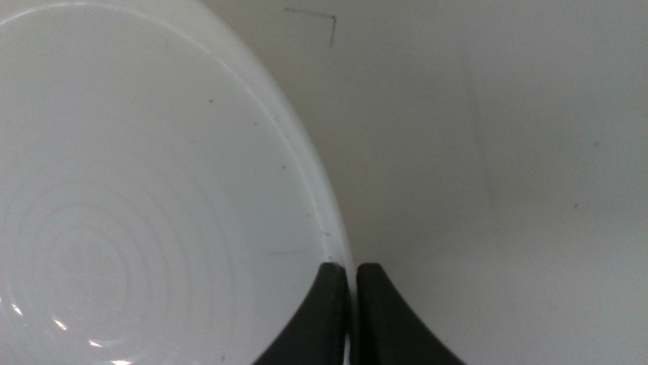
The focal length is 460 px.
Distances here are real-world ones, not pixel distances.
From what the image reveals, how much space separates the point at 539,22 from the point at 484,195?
49 millimetres

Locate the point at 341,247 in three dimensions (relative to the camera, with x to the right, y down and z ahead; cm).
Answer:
(0.6, 2.1, 14.5)

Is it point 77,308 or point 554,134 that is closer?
point 554,134

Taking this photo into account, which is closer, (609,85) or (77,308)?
(609,85)

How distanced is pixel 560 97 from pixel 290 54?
0.254ft

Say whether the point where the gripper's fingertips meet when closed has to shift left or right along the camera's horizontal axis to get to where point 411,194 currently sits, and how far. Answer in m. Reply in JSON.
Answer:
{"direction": "right", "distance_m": 0.020}

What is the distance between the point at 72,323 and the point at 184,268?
4.6cm

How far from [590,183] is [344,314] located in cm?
7.7

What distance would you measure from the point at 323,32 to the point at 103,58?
63mm

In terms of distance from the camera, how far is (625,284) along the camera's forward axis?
0.129 meters

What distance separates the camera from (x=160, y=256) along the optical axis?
140mm

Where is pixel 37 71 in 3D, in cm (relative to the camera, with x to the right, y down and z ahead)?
(-8.5, -3.2, 13.6)

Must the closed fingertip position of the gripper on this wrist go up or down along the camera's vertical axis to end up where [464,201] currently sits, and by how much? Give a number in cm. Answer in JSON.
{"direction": "up", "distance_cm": 2.6}

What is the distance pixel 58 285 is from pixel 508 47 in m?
0.154

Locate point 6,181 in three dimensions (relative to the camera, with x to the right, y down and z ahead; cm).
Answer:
(-9.9, 0.0, 14.3)

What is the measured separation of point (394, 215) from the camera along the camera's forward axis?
0.467ft

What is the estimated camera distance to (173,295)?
5.58 inches

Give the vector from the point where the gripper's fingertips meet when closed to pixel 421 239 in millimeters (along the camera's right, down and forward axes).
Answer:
(24, -14, 23)

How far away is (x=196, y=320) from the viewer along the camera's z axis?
5.58 inches

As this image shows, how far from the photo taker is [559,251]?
0.434 ft

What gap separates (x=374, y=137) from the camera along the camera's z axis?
0.139 meters

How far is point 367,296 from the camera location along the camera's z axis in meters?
0.100

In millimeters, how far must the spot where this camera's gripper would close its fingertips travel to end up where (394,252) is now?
32

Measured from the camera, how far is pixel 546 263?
5.26 inches
